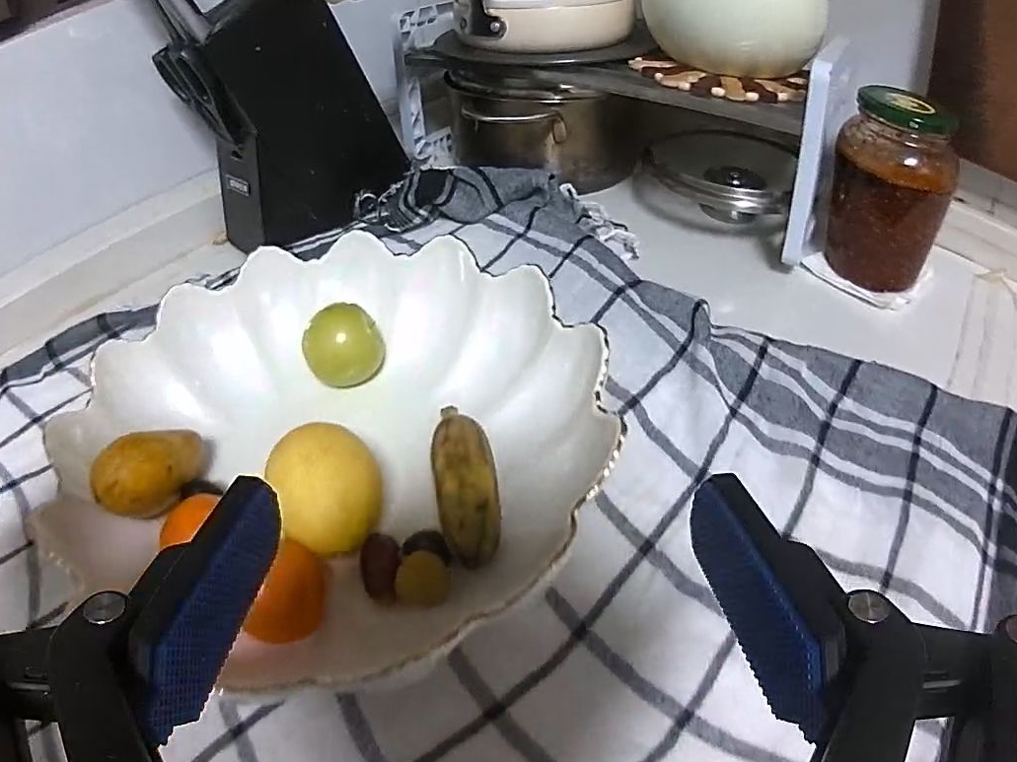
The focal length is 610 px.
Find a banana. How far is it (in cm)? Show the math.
Position in the image: (462, 452)
Edges: (436, 490), (496, 482)
Span in pixels = √((496 − 436)² + (490 − 482)²) = 61 px
Actual span ≈ 2.7 cm
Distance = focal length × actual span / span in pixels = 610 × 2.7 / 61 = 27.0 cm
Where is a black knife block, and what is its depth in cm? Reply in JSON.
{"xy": [303, 132], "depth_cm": 45.7}
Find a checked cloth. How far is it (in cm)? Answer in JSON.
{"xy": [599, 755], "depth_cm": 18.8}
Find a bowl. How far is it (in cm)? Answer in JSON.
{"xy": [477, 341], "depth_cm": 35.1}
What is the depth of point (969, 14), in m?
0.330
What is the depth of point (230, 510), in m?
0.094
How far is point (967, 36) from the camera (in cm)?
34.1
